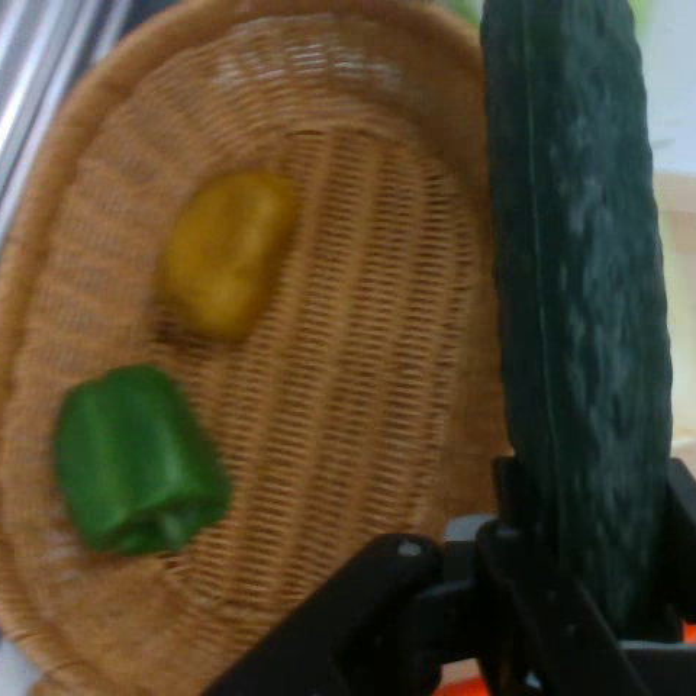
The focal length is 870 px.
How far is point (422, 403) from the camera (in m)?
0.449
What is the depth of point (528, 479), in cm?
15.4
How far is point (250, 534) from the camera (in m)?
0.447
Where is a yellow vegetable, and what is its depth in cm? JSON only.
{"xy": [229, 238], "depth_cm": 43.4}
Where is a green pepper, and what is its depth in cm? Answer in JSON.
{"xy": [142, 479], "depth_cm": 39.0}
